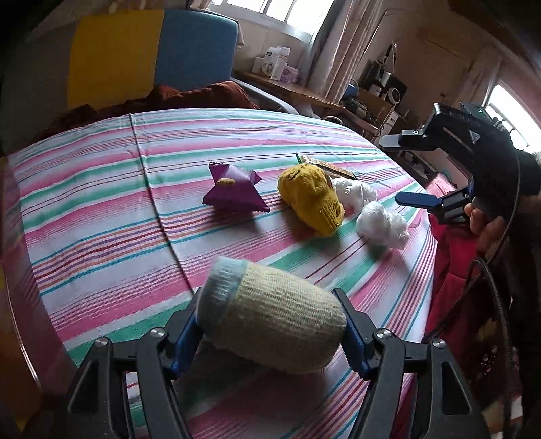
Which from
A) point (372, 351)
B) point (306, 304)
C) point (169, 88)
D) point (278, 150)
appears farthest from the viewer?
point (169, 88)

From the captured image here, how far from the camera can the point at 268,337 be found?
3.10 inches

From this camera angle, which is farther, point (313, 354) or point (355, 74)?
point (355, 74)

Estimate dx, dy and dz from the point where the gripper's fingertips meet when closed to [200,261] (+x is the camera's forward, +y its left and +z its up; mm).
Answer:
(14, 49, 16)

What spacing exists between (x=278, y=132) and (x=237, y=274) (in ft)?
1.206

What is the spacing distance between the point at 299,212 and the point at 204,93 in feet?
1.491

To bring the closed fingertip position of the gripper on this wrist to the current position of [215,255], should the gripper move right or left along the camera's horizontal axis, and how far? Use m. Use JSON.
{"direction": "left", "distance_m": 0.040}

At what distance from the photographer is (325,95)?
1.285 m

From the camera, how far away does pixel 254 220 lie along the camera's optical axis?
190mm

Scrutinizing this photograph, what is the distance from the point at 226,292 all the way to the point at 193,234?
0.089 m

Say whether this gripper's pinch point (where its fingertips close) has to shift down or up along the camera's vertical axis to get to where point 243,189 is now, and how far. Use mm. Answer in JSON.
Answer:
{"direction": "up", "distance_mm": 75}

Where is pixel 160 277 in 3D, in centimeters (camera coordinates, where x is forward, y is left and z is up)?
(12.4, 7.3, -2.8)

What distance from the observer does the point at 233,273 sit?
8.8 cm

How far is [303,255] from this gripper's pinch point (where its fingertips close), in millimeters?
60

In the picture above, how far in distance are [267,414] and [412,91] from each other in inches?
123.11

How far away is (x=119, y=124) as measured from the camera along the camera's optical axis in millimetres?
242

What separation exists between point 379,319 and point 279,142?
12.39 inches

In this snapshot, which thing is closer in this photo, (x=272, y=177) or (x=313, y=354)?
(x=313, y=354)

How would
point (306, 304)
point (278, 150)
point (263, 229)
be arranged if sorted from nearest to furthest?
1. point (306, 304)
2. point (263, 229)
3. point (278, 150)

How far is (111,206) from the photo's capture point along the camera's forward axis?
145 millimetres

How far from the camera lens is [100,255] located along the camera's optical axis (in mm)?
115

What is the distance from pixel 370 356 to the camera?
0.063 meters

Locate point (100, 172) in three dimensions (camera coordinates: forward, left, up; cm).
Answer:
(16.5, 18.7, 7.1)

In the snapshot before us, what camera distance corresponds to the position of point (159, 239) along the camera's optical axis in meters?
0.143

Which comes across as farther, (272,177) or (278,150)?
(278,150)

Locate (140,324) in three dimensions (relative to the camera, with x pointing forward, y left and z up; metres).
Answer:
(0.099, 0.077, -0.053)

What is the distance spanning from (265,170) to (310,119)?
430 mm
